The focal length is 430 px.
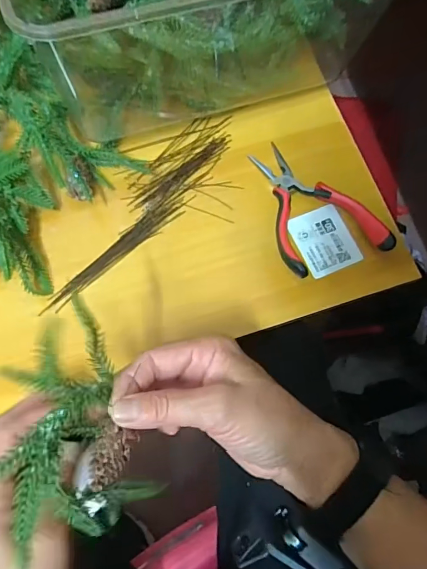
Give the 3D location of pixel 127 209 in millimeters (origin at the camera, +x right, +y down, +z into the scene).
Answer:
(-77, -67, 381)

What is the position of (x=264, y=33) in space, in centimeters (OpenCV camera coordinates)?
(4.4, -21.9, 37.1)

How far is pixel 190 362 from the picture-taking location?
0.861 ft

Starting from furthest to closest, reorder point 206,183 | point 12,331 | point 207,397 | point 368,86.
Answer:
point 368,86 → point 206,183 → point 12,331 → point 207,397

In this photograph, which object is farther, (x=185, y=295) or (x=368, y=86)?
(x=368, y=86)

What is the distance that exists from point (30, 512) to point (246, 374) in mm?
129

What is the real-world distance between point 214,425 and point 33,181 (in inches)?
10.20

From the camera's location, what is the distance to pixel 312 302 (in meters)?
0.356

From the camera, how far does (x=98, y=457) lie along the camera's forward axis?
22.9 centimetres

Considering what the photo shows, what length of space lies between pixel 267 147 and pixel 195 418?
272mm

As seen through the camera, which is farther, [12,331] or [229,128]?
[229,128]

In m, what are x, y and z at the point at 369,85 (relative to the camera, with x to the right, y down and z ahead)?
(0.423, -0.539, 1.157)

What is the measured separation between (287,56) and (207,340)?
0.290m

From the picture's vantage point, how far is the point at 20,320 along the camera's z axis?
13.94 inches

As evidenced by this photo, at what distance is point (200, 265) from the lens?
36.9cm

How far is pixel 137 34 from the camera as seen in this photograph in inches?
12.72

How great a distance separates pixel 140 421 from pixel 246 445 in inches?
2.36

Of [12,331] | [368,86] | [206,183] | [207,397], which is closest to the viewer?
[207,397]

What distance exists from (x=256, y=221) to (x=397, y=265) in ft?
0.422

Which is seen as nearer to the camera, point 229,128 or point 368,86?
point 229,128

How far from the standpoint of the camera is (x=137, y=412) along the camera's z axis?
238 millimetres

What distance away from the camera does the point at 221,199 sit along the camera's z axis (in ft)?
1.273

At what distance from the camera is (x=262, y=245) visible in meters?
0.374
